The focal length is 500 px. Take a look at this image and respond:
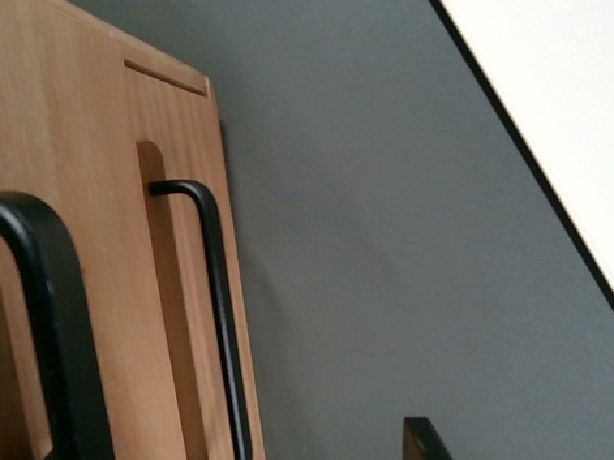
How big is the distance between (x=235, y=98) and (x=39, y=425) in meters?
0.28

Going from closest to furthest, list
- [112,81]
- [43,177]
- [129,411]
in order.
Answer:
1. [43,177]
2. [129,411]
3. [112,81]

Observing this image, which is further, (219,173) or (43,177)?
(219,173)

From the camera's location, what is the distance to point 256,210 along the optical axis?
1.240 ft

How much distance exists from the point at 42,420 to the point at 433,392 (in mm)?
290

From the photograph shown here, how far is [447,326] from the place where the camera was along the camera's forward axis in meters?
0.36

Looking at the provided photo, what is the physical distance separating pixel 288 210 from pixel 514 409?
0.708ft

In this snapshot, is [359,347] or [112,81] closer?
[112,81]

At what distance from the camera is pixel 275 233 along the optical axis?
0.38 metres

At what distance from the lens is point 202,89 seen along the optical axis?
1.142ft

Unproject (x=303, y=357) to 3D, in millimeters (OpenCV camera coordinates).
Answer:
(-3, 99, 383)

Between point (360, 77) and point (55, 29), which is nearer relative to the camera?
point (55, 29)

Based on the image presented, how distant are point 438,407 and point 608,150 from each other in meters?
0.21

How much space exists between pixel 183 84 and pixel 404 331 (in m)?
0.23

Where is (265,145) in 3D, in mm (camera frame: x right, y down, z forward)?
(-31, -62, 372)

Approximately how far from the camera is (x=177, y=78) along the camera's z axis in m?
0.30

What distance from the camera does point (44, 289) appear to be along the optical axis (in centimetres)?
10.6

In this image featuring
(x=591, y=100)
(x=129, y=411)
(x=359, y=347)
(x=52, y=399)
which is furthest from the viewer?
(x=359, y=347)

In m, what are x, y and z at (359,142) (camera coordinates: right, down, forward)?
(0.036, -0.061, 0.359)

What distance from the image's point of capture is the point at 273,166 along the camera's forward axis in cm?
37.2

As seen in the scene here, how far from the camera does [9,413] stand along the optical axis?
130 millimetres

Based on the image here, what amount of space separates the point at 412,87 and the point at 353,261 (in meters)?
0.13

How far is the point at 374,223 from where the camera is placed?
1.190 feet
